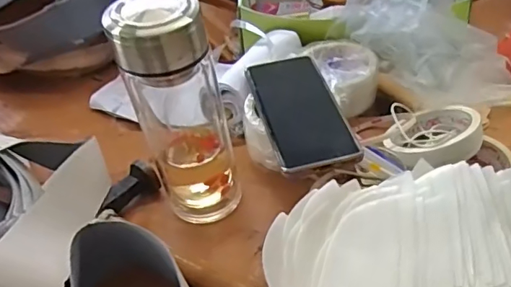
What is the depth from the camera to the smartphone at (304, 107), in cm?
49.0
